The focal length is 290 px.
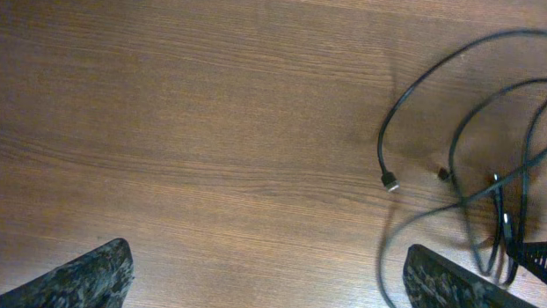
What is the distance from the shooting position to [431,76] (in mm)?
395

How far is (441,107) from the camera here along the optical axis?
392 millimetres

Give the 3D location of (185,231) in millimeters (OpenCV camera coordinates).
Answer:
(-122, 107, 392)

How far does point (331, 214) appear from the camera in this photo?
38.8 cm

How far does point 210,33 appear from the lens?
406 millimetres

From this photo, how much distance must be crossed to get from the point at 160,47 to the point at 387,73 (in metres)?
0.32

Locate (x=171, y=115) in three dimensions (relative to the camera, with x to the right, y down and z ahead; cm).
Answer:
(-14.4, -5.4, 40.1)

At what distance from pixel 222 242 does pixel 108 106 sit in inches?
9.82

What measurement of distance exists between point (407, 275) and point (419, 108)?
1.155 feet

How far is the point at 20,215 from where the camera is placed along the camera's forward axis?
398 millimetres

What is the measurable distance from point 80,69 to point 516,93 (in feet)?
2.02

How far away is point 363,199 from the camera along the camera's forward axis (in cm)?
38.8

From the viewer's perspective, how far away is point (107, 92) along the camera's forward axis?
405 mm

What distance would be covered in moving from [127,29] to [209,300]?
0.40 metres

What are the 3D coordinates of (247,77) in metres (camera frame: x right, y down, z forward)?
(-0.036, -0.108, 0.401)

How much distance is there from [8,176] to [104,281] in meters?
0.46

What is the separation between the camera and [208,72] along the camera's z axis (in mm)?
403

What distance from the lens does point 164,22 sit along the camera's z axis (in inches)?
16.09
